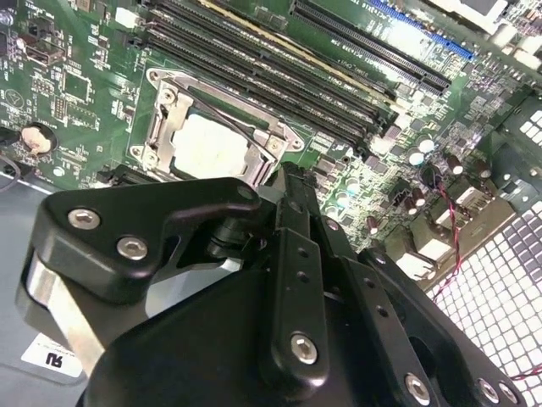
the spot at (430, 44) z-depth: 16.8 cm
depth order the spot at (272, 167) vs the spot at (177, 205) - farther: The spot at (272, 167)
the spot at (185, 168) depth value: 22.2 cm
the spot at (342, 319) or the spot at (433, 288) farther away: The spot at (433, 288)
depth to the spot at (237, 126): 20.2 cm
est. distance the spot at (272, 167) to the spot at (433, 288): 12.9 cm
